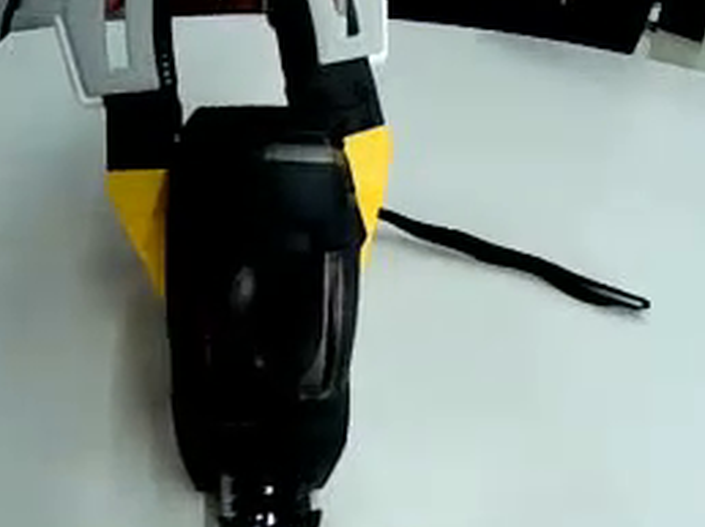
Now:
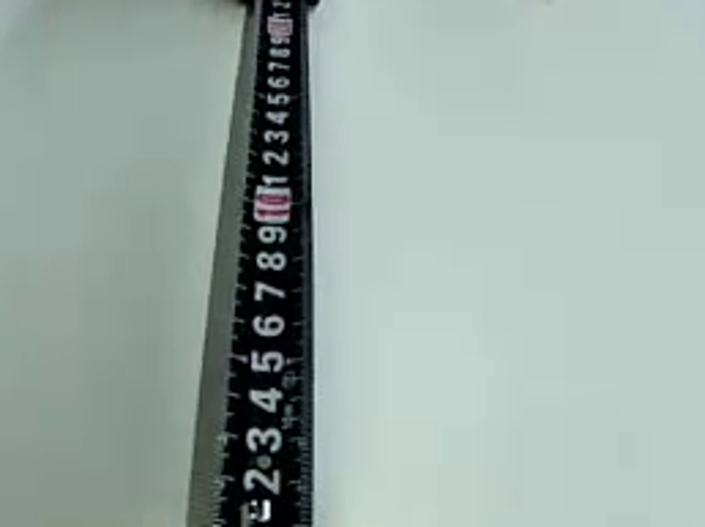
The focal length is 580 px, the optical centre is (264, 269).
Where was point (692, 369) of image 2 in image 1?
out of view
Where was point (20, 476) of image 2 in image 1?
out of view
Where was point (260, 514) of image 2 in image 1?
out of view
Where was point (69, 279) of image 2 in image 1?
out of view
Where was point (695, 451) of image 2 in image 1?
out of view
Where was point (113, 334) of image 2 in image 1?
out of view
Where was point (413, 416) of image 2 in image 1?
out of view
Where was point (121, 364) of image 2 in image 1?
out of view
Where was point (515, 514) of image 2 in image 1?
out of view
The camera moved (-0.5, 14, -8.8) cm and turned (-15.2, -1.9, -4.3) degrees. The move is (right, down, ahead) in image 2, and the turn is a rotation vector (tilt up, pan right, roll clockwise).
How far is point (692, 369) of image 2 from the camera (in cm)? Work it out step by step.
Same point in image 1: out of view, so can't triangulate
Depth ≈ 16.2 cm
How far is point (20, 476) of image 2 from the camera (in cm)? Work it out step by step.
Same point in image 1: out of view, so can't triangulate
Depth ≈ 13.6 cm
